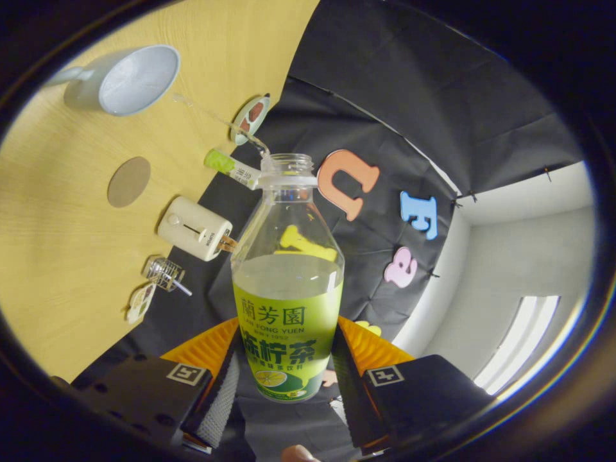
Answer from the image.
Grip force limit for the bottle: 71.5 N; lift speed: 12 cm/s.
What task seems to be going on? Handling an open drink bottle
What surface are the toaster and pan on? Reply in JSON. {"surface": "light wood-look tabletop"}
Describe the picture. A wide-angle view shows a gripper with orange and black fingers holding a clear bottle with a green label, with a wooden table, a toaster, a pan and colourful letters on a black backdrop behind it.
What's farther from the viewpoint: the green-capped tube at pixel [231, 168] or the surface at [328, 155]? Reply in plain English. Of the green-capped tube at pixel [231, 168] and the surface at [328, 155], the one sitting further away is the surface at [328, 155].
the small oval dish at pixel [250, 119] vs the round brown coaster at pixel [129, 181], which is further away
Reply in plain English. Checking the small oval dish at pixel [250, 119] against the round brown coaster at pixel [129, 181], the farther from the camera turns out to be the small oval dish.
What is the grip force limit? 71.5 N
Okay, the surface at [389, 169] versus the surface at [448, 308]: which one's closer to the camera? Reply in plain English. Of the surface at [389, 169] and the surface at [448, 308], the one in front from the camera's view is the surface at [389, 169].
